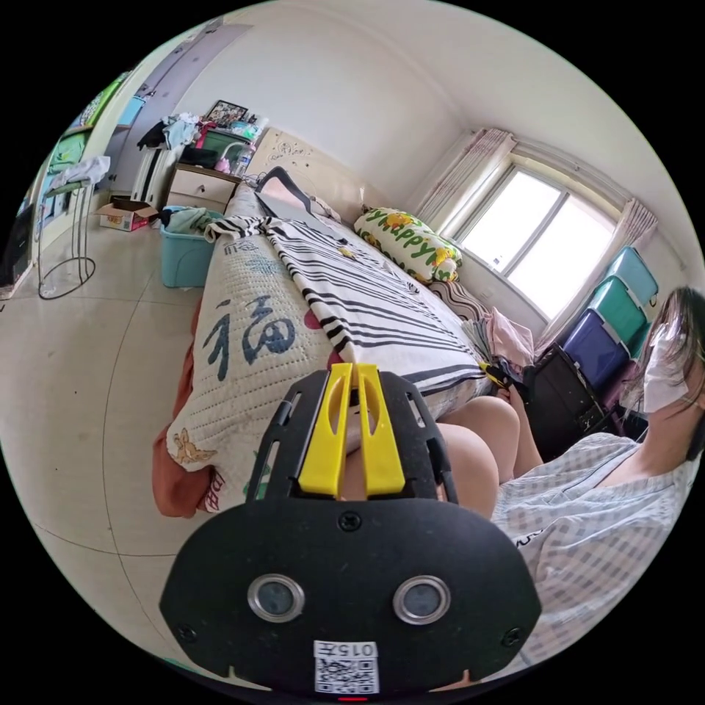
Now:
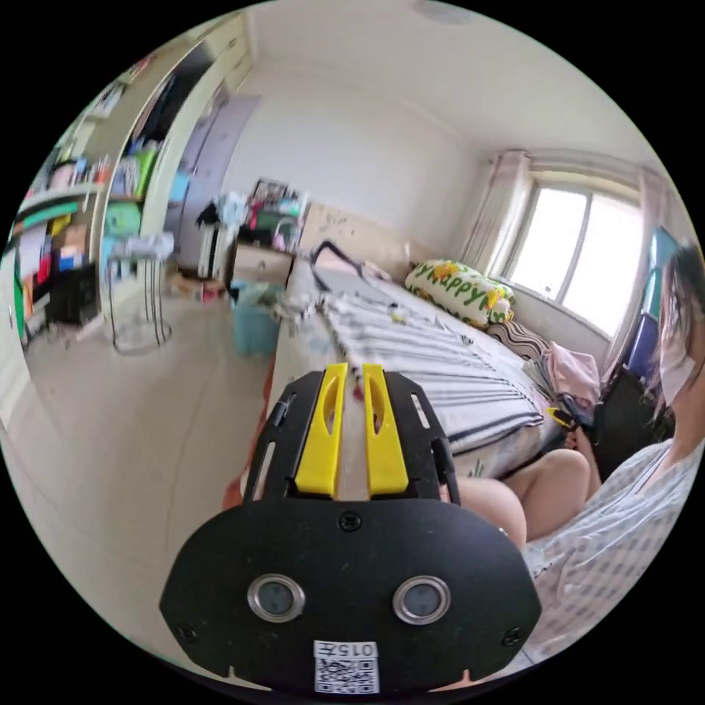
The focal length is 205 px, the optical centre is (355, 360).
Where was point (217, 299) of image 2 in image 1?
[146, 227]
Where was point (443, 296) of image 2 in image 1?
[391, 244]
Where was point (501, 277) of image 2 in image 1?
[453, 239]
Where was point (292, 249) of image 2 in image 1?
[238, 173]
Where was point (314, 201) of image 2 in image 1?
[272, 127]
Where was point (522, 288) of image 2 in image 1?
[471, 254]
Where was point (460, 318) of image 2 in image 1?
[404, 269]
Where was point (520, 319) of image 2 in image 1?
[463, 282]
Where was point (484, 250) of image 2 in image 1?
[442, 209]
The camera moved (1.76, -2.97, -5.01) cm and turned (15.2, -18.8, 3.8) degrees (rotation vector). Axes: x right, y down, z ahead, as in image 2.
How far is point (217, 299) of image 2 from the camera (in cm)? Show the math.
Same point in image 1: (146, 227)
Lens distortion: too large to triangulate
Estimated depth ≈ 157.9 cm
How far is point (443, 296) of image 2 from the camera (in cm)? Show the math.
Same point in image 1: (391, 244)
Lens distortion: too large to triangulate
Estimated depth ≈ 183.9 cm
